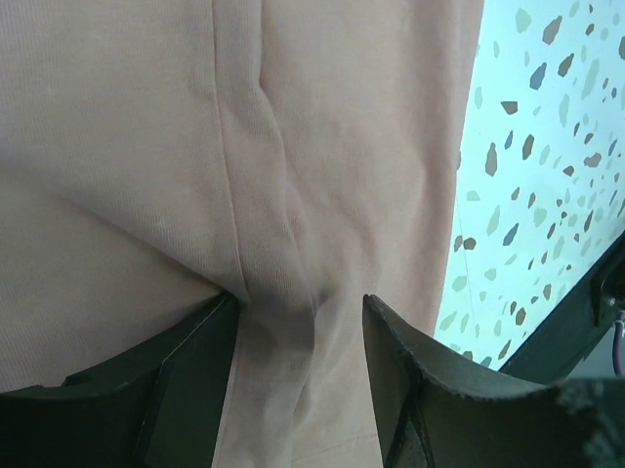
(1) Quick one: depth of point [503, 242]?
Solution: I'd estimate 26.2 centimeters.
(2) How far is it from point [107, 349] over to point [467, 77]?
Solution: Roughly 19.9 centimeters.
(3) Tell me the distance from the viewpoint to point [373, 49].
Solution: It's roughly 15.6 centimeters from the lens.
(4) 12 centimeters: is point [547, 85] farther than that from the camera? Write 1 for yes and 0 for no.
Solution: 1
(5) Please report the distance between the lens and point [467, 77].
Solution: Depth: 19.0 centimeters.
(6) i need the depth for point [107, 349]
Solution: About 12.8 centimeters from the camera.
